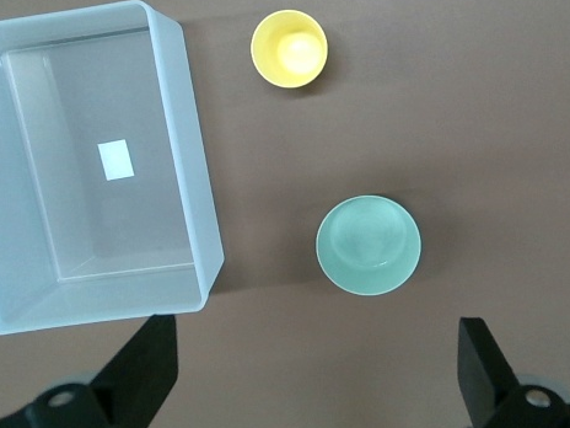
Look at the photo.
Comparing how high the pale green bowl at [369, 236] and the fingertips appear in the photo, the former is higher.
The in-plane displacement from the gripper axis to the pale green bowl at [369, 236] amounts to 3.3 cm to the right and 9.0 cm down.
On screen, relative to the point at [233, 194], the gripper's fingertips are lower.
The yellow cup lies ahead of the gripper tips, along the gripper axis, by 39.9 cm.
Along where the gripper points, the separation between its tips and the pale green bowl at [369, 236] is 42.3 cm.
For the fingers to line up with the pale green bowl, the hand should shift 3.3 cm to the right.
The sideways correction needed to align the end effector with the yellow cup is 5.9 cm to the left.
